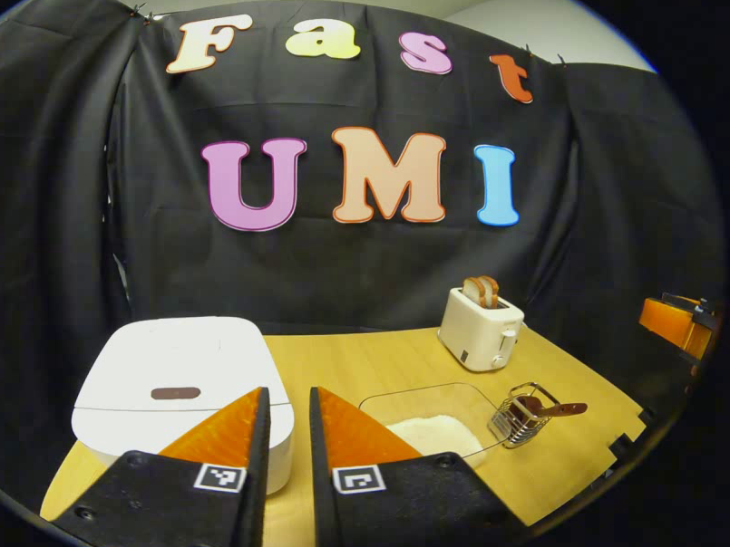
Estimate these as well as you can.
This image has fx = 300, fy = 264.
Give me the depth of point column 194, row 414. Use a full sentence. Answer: Point column 194, row 414 appears at a camera distance of 7.6 inches.
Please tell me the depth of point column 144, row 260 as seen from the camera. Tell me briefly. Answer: Point column 144, row 260 sits 24.3 inches from the camera.
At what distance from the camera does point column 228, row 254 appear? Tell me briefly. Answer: Point column 228, row 254 sits 29.0 inches from the camera.
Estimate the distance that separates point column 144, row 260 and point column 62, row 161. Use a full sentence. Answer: As the crow flies, point column 144, row 260 to point column 62, row 161 is 15.7 inches.
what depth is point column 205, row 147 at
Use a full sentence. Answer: The distance between the lens and point column 205, row 147 is 25.0 inches.
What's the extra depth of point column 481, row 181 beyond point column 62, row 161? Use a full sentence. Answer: From the viewpoint, point column 481, row 181 is farther than point column 62, row 161 by approximately 17.3 inches.
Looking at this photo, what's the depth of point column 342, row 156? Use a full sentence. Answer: Seen from the camera, point column 342, row 156 lies at a depth of 27.4 inches.
